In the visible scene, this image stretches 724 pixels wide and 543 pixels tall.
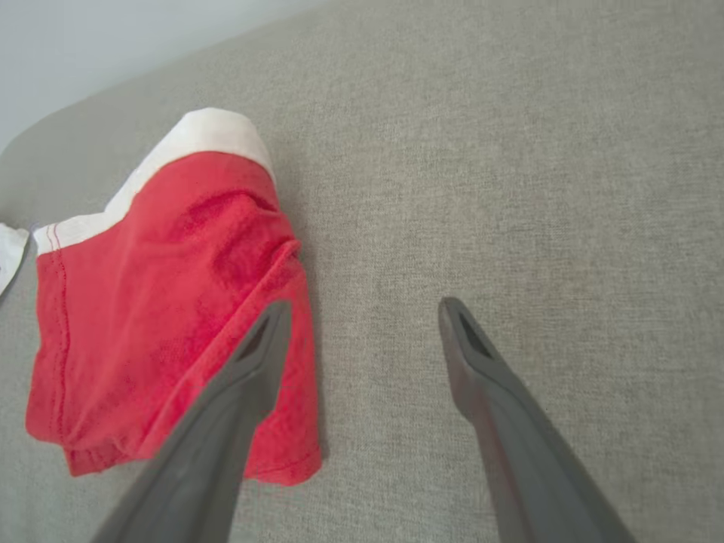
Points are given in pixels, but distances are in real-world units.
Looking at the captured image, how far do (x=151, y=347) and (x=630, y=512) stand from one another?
20.4 cm

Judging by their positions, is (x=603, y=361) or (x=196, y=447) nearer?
(x=196, y=447)

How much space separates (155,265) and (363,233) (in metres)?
0.098

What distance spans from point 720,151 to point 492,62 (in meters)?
0.110

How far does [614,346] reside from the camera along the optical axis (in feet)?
0.426

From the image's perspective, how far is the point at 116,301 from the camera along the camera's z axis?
18.1cm

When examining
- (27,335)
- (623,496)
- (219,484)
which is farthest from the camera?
(27,335)

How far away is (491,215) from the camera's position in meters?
0.164

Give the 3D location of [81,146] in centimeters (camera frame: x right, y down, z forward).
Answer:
(-26.8, -11.9, 36.4)

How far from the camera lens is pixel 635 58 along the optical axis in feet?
0.532

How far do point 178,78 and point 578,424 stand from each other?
15.18 inches

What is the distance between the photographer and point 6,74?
0.587 metres

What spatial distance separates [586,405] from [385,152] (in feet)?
0.496

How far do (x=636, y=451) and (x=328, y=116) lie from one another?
0.223m

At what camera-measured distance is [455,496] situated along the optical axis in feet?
0.455

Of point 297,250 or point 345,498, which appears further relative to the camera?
point 297,250

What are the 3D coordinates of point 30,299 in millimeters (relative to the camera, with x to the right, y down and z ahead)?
(-277, 24, 309)

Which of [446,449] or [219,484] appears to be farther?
[446,449]

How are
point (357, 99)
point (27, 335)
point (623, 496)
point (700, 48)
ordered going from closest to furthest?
point (623, 496) → point (700, 48) → point (357, 99) → point (27, 335)

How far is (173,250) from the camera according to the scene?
0.168 meters

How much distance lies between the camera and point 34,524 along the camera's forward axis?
0.820 ft

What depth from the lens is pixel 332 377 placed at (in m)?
0.173

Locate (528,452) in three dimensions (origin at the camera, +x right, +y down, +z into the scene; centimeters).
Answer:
(3.0, 3.3, 6.3)
